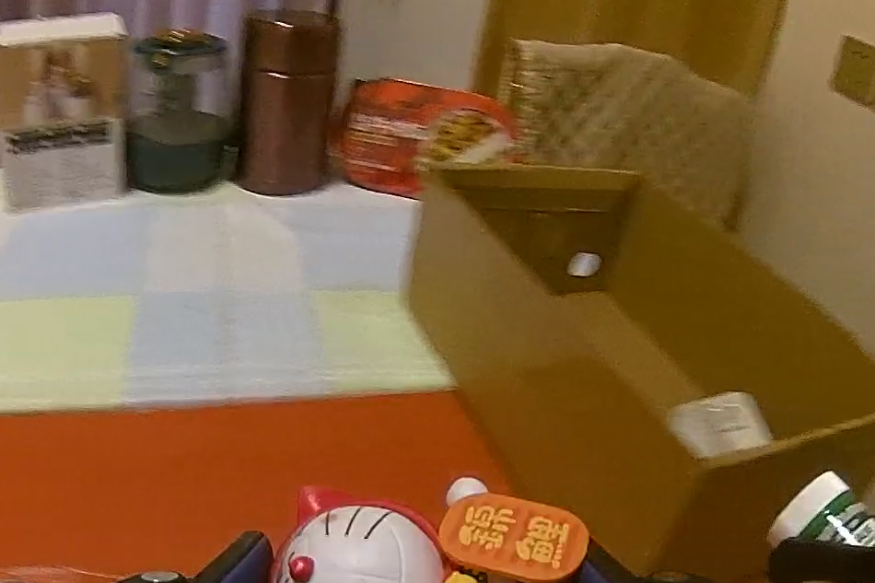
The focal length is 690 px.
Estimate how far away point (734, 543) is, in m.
0.338
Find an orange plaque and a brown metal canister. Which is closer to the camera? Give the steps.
Orange plaque: pixel (498, 533), depth ≈ 13.3 cm
Brown metal canister: pixel (288, 47), depth ≈ 63.0 cm
Depths: 13.3 < 63.0
Answer: orange plaque
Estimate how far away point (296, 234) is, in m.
0.655
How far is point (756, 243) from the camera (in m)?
1.020
